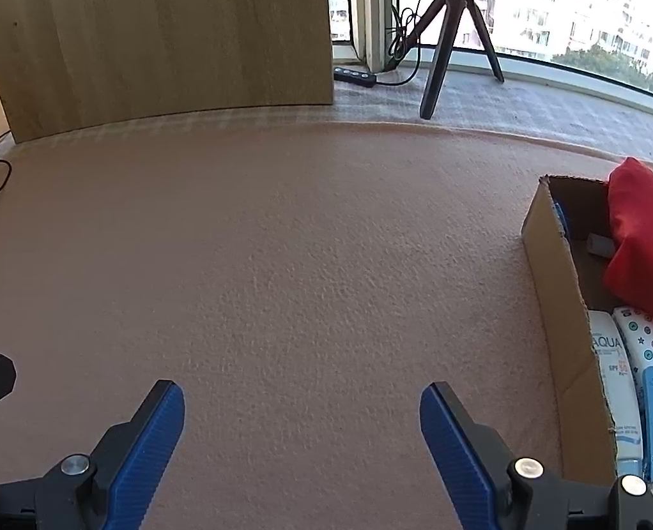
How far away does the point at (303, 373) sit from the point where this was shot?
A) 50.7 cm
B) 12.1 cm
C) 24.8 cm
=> C) 24.8 cm
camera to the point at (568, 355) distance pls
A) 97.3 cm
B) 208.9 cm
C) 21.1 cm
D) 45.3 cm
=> C) 21.1 cm
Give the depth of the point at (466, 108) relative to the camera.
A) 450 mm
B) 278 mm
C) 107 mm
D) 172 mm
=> A) 450 mm
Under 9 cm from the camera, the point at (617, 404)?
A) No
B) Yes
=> A) No
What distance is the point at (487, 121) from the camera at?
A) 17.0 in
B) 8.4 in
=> A) 17.0 in
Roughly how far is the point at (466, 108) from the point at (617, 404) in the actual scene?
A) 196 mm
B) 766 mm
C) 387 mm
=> C) 387 mm
